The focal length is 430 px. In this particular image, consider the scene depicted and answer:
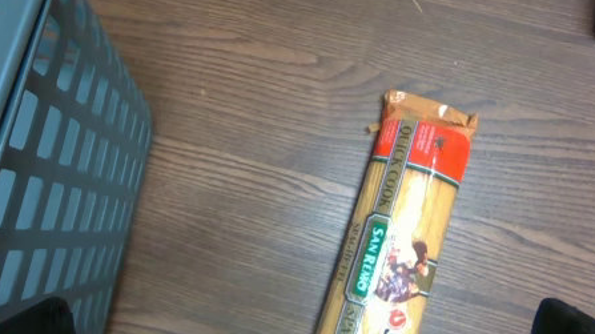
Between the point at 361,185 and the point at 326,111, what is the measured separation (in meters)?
0.083

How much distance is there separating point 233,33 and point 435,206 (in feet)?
0.874

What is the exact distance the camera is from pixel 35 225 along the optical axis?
22.1 cm

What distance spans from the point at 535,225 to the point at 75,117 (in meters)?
0.405

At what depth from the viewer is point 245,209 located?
41.9cm

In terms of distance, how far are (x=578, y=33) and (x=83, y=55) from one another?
0.472 meters

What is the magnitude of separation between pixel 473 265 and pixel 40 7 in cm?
39.3

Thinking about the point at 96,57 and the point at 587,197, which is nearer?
the point at 96,57

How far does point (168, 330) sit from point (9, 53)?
1.011ft

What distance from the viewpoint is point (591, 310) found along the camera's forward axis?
0.403 metres

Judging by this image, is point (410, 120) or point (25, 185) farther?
point (410, 120)

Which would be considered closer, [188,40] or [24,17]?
[24,17]

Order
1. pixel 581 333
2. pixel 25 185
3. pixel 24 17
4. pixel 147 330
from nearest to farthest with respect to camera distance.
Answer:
pixel 581 333, pixel 24 17, pixel 25 185, pixel 147 330

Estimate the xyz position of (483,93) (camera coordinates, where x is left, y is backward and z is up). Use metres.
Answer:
(-0.190, -0.440, 0.074)

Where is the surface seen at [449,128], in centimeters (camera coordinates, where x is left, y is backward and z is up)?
(-14.1, -40.2, 3.6)

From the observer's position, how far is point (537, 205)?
0.420 metres

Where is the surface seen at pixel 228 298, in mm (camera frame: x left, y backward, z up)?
(65, -404, -124)

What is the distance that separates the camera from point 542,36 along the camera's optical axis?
452 mm

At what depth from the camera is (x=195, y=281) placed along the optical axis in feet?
1.335

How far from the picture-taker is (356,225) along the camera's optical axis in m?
0.399

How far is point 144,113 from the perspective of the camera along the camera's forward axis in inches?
14.65

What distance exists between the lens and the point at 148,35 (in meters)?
0.451

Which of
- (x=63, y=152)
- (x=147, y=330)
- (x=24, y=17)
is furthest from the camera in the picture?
(x=147, y=330)
